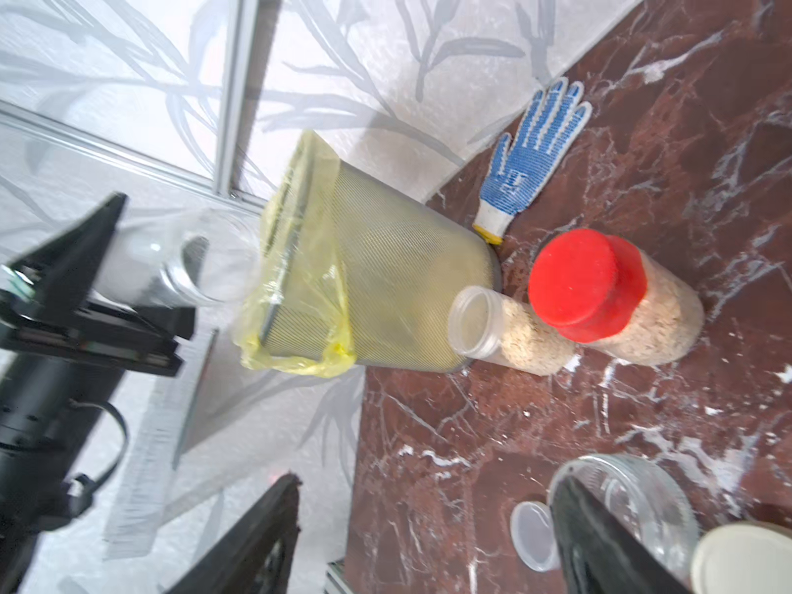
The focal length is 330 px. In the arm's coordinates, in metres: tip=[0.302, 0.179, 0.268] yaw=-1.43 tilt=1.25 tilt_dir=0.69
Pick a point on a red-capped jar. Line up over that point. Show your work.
Red-capped jar: pixel (614, 302)
Spot straight below the gripper: (764, 491)
Gap right in the image ~ -0.002 m
Gap up in the image ~ 0.094 m
Image right, in the arm's axes = (cos(yaw), sin(yaw)) = (cos(-1.43), sin(-1.43)) = (0.140, -0.990)
Image up, in the arm's axes = (-sin(yaw), cos(yaw)) = (0.990, 0.140)
Move = gap right * image right + gap up * image up = -0.002 * (0.140, -0.990) + 0.094 * (0.990, 0.140) = (0.093, 0.015) m
Target = tip + move = (0.302, 0.179) + (0.093, 0.015) = (0.395, 0.194) m
Length of the move = sqrt(0.093**2 + 0.015**2) = 0.094 m
Lined up already (within 0.02 m)? 0.094 >= 0.02, so no
